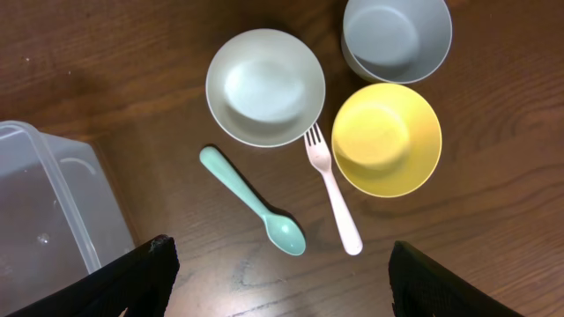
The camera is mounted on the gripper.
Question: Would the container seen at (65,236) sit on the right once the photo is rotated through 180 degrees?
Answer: Yes.

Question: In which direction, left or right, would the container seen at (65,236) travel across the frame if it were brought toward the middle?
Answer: Right.

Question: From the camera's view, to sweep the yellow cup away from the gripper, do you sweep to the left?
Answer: No.

